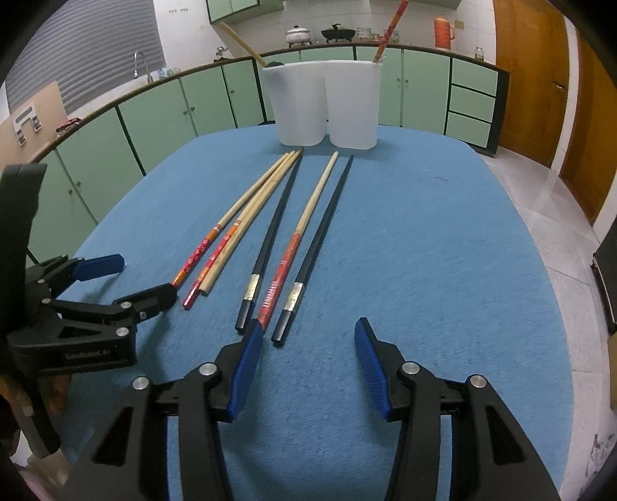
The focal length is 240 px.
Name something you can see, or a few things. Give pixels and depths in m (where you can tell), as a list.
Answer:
- wooden door (536,77)
- red-patterned stick (391,28)
- bamboo stick (241,42)
- red-banded chopstick (297,239): 0.179 m

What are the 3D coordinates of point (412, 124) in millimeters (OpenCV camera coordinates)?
(840, -1119, 1553)

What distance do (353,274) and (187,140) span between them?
1729 mm

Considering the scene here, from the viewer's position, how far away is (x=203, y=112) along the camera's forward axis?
1.374 m

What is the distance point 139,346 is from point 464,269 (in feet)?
0.802

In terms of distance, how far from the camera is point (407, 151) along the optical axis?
28.1 centimetres

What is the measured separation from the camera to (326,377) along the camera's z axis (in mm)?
114

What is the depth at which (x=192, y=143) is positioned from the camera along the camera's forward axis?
42.8 centimetres

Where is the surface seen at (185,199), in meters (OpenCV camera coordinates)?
(-0.152, -0.078, 0.258)

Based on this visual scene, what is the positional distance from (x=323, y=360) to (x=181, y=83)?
181.6cm

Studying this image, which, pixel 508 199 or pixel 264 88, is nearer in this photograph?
pixel 508 199

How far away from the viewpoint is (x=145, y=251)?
202 millimetres

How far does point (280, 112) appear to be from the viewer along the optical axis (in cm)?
27.5

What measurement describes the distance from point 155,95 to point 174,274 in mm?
1574

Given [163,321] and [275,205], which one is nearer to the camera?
[163,321]

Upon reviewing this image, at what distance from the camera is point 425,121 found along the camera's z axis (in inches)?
58.07

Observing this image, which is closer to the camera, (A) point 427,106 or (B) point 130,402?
(B) point 130,402

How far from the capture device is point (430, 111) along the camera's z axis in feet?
4.562
